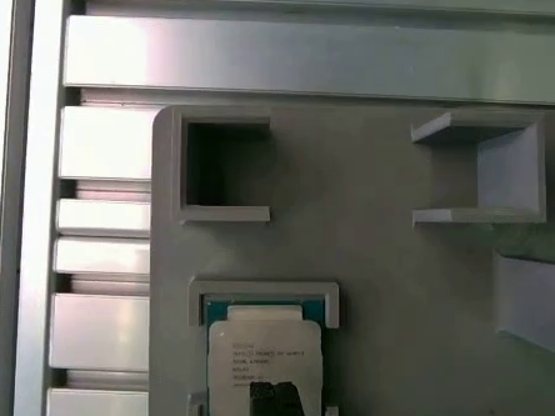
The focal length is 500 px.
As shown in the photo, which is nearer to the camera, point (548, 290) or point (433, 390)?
point (548, 290)

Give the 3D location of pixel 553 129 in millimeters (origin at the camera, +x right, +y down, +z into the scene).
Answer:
(116, -33, 211)

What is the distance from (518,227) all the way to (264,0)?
14.4cm

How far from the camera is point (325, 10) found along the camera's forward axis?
213mm

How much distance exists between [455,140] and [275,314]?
99mm

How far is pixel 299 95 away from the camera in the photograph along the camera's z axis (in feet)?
0.694

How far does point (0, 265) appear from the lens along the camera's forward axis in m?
0.204

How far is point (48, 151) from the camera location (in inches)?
8.07

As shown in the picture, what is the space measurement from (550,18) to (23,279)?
25.4 centimetres

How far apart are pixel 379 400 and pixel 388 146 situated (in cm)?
10.4

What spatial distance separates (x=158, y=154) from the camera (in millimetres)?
202

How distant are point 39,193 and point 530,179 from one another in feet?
0.624

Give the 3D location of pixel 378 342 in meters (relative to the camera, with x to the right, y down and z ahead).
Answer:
(0.041, 0.055, 0.205)

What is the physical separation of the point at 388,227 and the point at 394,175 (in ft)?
0.072

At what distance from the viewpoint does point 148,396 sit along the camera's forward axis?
0.206m

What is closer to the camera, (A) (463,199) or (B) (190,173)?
(B) (190,173)

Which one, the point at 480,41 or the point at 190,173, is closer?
the point at 190,173

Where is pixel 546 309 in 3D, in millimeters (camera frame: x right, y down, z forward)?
(94, 35, 176)

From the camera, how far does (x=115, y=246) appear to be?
207mm

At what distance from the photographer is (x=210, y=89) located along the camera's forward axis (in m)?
0.209

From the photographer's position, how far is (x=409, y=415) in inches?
8.11
